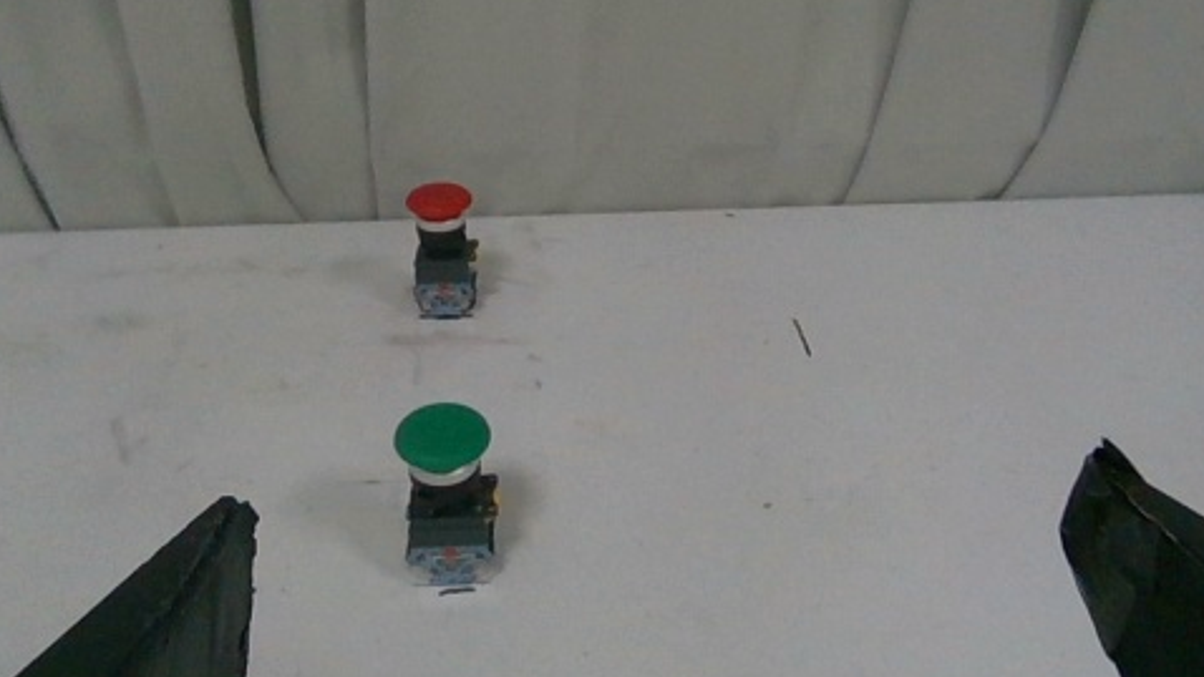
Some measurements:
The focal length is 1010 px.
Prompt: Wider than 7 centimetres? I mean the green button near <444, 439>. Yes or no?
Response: No

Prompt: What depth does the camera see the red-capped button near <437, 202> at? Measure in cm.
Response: Approx. 58.1 centimetres

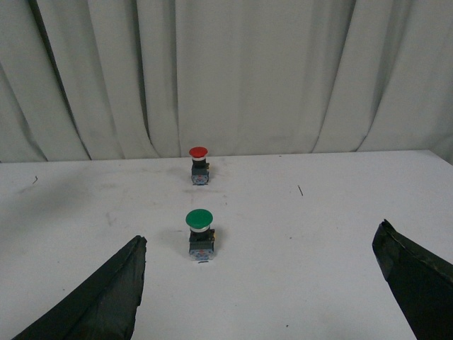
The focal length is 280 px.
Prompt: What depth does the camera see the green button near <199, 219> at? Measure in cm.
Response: Approx. 40.0 centimetres

